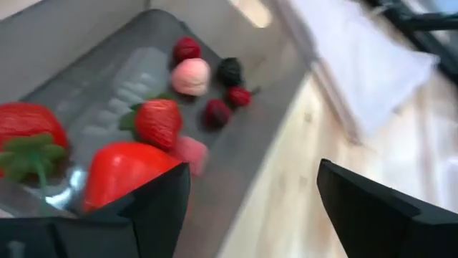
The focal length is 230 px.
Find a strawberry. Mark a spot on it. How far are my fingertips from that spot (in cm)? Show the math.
Where the fingertips would meet: pixel (252, 171), depth ~ 11.0 cm
Strawberry: pixel (158, 117), depth ~ 15.0 cm
Ahead = object depth - fingertip depth = 15.0 - 11.0 = 4.0 cm
Right of the fingertips ~ -5.7 cm
Down from the fingertips ~ -2.8 cm
Straight-line distance = sqrt(ahead**2 + right**2 + down**2) = sqrt(4.0**2 + (-5.7)**2 + (-2.8)**2) = 7.5 cm
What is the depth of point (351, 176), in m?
0.09
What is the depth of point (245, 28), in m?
0.26
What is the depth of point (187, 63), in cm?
18.4
